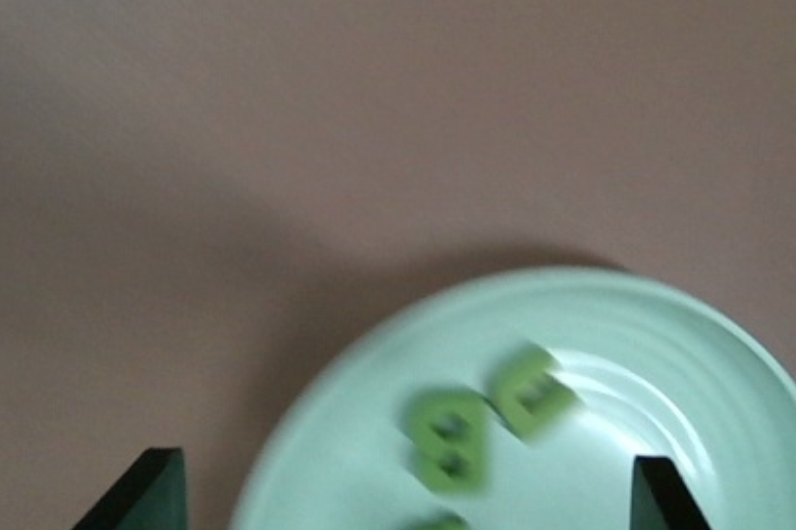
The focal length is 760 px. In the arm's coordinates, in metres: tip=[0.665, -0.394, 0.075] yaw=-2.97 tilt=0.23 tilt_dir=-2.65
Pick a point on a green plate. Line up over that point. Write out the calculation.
Green plate: at (671, 382)
Spot straight below the gripper: (376, 406)
Error right in the picture ≈ 0.099 m
Error up in the picture ≈ -0.001 m
Picture right, in the arm's axes = (cos(yaw), sin(yaw)) = (cos(-2.97), sin(-2.97)) = (-0.985, -0.171)
Picture up, in the arm's axes = (-sin(yaw), cos(yaw)) = (0.171, -0.985)
Move = error right * picture right + error up * picture up = 0.099 * (-0.985, -0.171) + (-0.001) * (0.171, -0.985) = (-0.098, -0.016) m
New position = tip + move = (0.665, -0.394) + (-0.098, -0.016) = (0.567, -0.410) m
Distance to move = sqrt((-0.098)^2 + (-0.016)^2) = 0.099 m
Lined up to begin with (within 0.02 m)? 0.099 >= 0.02, so no
